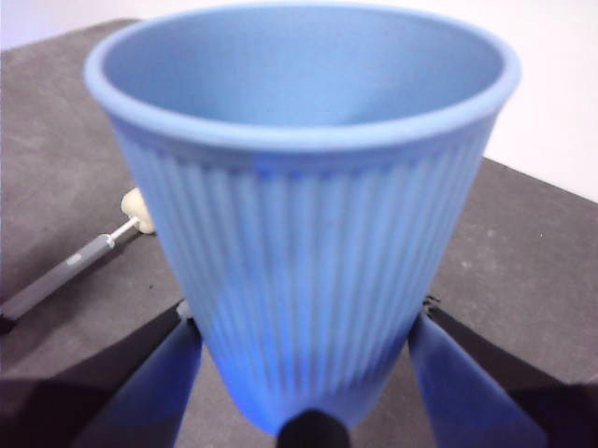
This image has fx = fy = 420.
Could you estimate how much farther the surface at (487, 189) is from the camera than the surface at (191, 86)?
By about 54.1cm.
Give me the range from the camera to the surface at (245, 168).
It's about 5.3cm away.
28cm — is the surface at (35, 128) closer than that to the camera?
No
